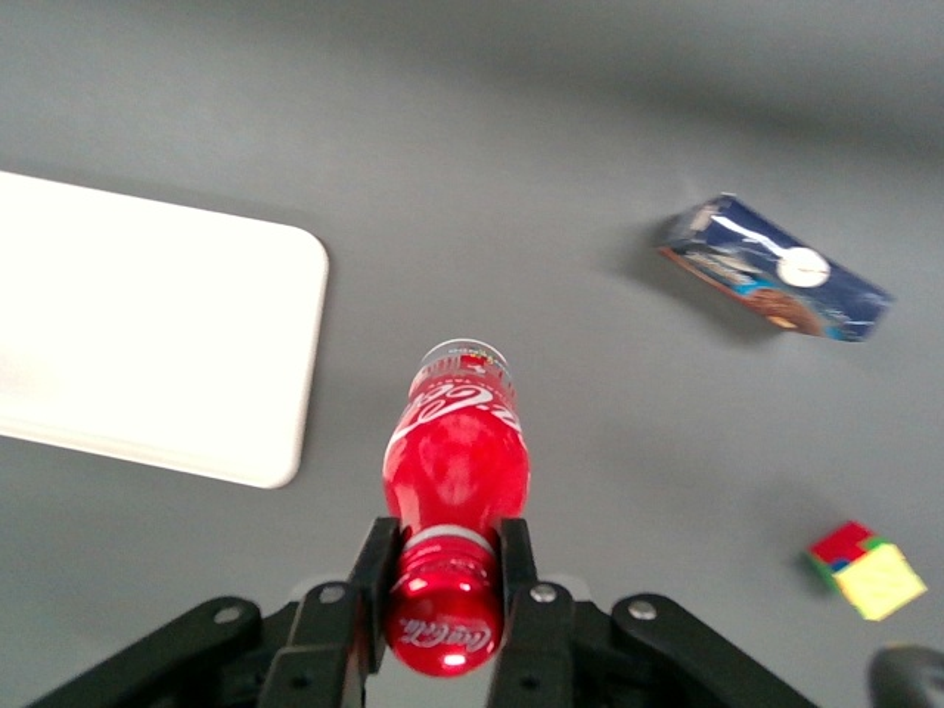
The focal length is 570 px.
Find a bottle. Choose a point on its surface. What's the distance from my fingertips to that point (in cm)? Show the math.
Where the fingertips would meet: at (443, 550), depth ≈ 15.5 cm
Bottle: at (457, 475), depth ≈ 16.8 cm
Forward = object depth − fingertip depth = 16.8 − 15.5 = 1.3 cm
Right of the fingertips ≈ 0.4 cm
Down from the fingertips ≈ -1.8 cm
Distance = √(forward² + right² + down²) = √(1.3² + 0.4² + (-1.8)²) = 2.3 cm
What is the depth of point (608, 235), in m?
0.56
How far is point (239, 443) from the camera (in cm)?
58.5
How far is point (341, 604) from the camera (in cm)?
10.9
